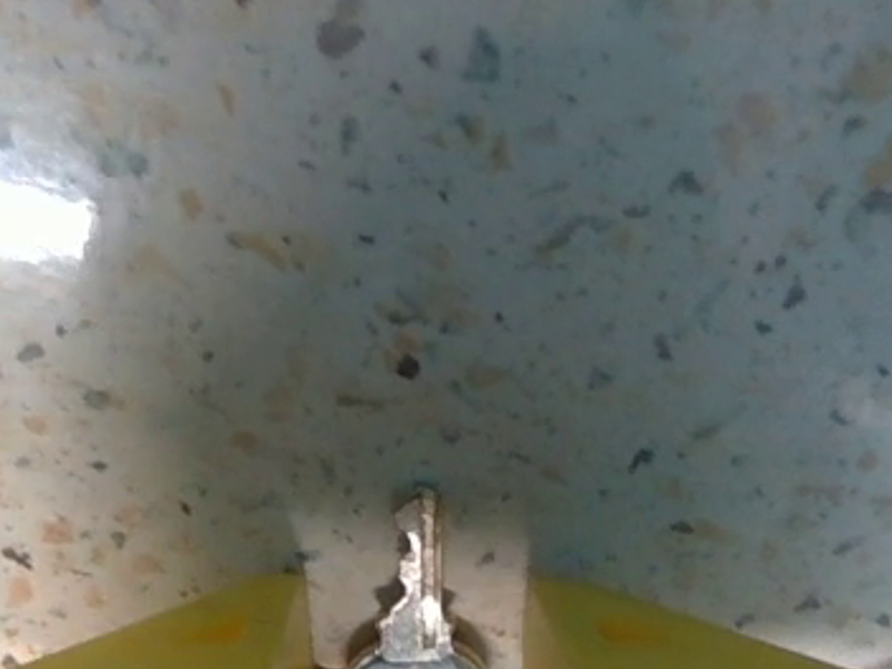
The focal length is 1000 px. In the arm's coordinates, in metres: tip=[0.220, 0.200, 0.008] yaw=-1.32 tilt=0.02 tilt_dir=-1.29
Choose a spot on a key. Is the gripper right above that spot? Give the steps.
Key: at (419, 561)
Where the gripper would land: (418, 626)
Error right in the picture ≈ 0.000 m
Error up in the picture ≈ 0.008 m
Picture right, in the arm's axes = (cos(yaw), sin(yaw)) = (cos(-1.32), sin(-1.32)) = (0.248, -0.969)
Picture up, in the arm's axes = (-sin(yaw), cos(yaw)) = (0.969, 0.248)
Move = error right × picture right + error up × picture up = 0.000 × (0.248, -0.969) + 0.008 × (0.969, 0.248) = (0.008, 0.002) m
New position = tip + move = (0.220, 0.200) + (0.008, 0.002) = (0.228, 0.202) m
Distance to move = √(0.008² + 0.002²) = 0.008 m
Lined up (within 0.02 m)? 0.008 < 0.02, so yes
